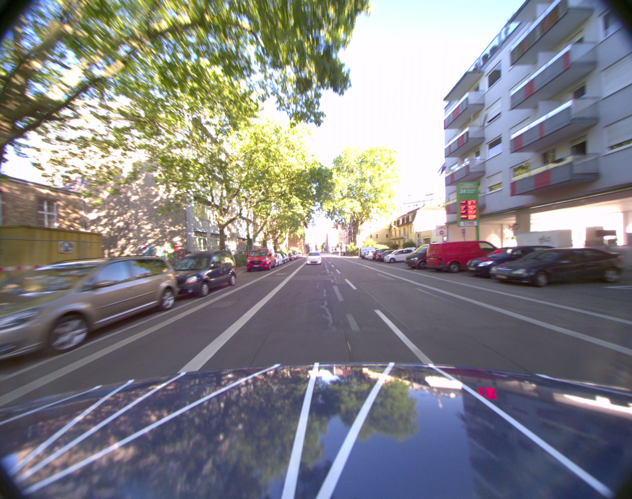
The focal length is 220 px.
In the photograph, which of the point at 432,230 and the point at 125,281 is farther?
the point at 432,230

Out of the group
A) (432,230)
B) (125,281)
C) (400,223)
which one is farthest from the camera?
(400,223)

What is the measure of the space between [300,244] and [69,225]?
53913mm

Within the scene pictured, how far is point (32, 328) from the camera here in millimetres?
3414

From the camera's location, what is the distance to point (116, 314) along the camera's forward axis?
4.79m

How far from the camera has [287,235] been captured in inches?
2412

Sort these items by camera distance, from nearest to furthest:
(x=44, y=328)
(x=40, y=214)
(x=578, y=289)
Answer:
(x=44, y=328)
(x=578, y=289)
(x=40, y=214)

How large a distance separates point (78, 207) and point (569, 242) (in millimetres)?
40538

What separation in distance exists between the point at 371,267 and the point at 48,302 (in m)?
18.0

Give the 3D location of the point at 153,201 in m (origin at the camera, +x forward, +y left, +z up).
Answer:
(22.90, 16.89, 5.25)

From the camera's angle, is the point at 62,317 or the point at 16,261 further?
the point at 16,261

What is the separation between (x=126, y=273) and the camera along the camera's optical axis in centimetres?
528

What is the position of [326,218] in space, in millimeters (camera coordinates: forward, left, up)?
(68187, -2972, 10324)

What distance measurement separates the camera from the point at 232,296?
29.1ft

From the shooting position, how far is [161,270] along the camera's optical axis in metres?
6.55

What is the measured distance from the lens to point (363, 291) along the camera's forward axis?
28.2ft

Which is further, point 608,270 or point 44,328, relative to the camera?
point 608,270

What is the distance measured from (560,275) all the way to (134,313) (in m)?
13.9

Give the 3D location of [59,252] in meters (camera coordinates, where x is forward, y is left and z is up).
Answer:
(9.82, 11.42, -0.04)

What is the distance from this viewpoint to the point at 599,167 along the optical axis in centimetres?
1106

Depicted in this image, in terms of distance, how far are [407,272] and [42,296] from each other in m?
15.8

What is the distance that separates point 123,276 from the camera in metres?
5.25

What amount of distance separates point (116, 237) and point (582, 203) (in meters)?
37.3
